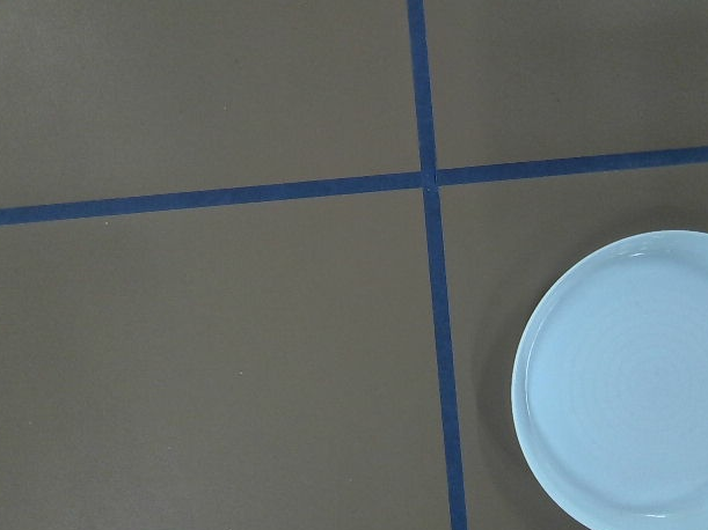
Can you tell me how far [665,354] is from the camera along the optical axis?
33.0cm

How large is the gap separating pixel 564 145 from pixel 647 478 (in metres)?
0.209

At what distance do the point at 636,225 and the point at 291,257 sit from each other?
21.1 centimetres

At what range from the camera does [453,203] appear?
33.4 centimetres

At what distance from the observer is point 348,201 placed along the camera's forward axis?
334 mm

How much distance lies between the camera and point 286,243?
1.097 feet

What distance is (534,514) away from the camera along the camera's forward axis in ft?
1.098

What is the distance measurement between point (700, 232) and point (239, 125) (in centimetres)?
28.7

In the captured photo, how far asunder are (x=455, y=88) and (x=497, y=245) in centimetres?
9.9

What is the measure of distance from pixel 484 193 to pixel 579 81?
3.47 inches

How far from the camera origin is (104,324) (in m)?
0.336

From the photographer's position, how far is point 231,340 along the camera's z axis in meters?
0.335

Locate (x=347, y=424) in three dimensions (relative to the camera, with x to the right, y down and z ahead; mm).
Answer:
(-4, 99, 335)

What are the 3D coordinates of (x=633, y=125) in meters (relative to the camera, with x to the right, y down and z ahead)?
(0.169, -0.084, 0.332)

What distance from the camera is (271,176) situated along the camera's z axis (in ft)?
1.096

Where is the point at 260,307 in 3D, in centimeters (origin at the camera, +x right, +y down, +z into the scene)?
(-5.8, 2.6, 33.5)

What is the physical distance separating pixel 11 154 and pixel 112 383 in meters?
0.154

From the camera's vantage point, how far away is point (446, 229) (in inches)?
13.14
